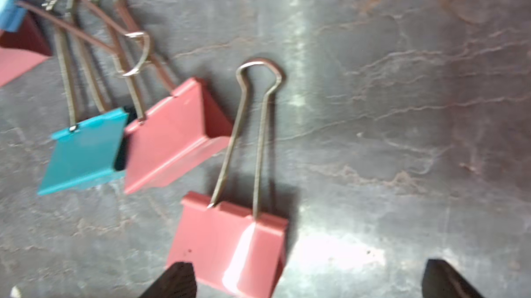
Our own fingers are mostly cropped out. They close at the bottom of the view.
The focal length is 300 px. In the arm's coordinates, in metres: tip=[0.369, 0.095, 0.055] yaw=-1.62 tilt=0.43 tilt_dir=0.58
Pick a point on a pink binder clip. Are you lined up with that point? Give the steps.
Pink binder clip: at (227, 248)
Where the gripper would land: (332, 215)
Gap right in the image ≈ -0.044 m
Gap up in the image ≈ -0.012 m
Image right, in the arm's axes = (cos(yaw), sin(yaw)) = (cos(-1.62), sin(-1.62)) = (-0.049, -0.999)
Image up, in the arm's axes = (-sin(yaw), cos(yaw)) = (0.999, -0.049)
Move = gap right × image right + gap up × image up = -0.044 × (-0.049, -0.999) + (-0.012) × (0.999, -0.049) = (-0.010, 0.045) m
Goal = tip + move = (0.369, 0.095) + (-0.010, 0.045) = (0.359, 0.140) m
Distance to move = √((-0.010)² + 0.045²) = 0.046 m
Lined up (within 0.02 m)? 0.046 ≥ 0.02, so no
